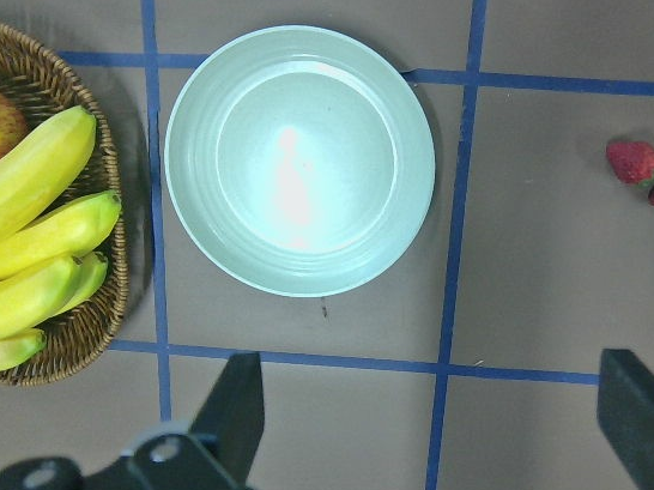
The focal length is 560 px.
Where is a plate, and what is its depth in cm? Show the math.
Pixel: (301, 159)
Edge pixels: (299, 25), (299, 296)
Size in pixels = 296 − 25 = 271 px
True size ≈ 19.7 cm
Depth = focal length × true size ÷ size in pixels = 560 × 19.7 ÷ 271 = 40.7 cm
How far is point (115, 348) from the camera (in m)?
0.479
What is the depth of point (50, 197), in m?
0.376
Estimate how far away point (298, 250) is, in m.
0.440
